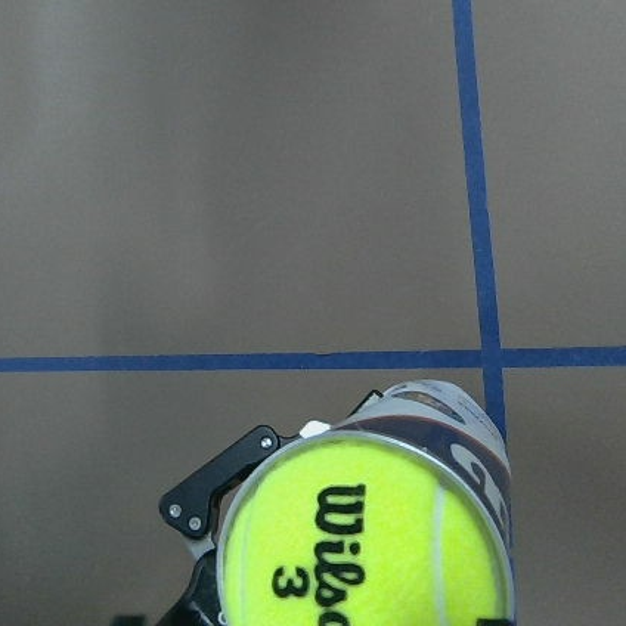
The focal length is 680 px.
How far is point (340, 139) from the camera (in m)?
0.408
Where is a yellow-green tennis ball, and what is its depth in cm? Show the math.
Position in the image: (350, 530)
Endpoints: (225, 530), (489, 530)
Apparent size = 489 − 225 = 264 px
True size ≈ 4.9 cm
Depth = focal length × true size / apparent size = 680 × 4.9 / 264 = 12.6 cm
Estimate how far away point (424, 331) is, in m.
0.384
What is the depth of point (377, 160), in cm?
39.9
